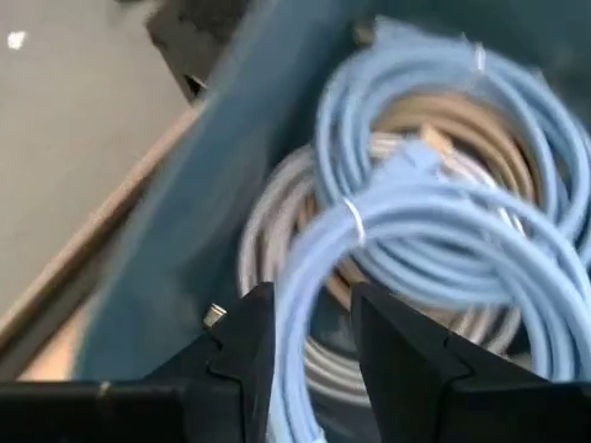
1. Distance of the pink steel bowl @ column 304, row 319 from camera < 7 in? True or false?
I can't answer that: there isn't a pink steel bowl in the photo.
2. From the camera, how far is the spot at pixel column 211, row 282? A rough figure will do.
8 in
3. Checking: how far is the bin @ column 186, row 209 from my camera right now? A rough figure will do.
5 in
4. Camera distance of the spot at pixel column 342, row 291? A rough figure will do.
8 in
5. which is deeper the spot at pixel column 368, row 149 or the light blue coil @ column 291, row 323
the spot at pixel column 368, row 149
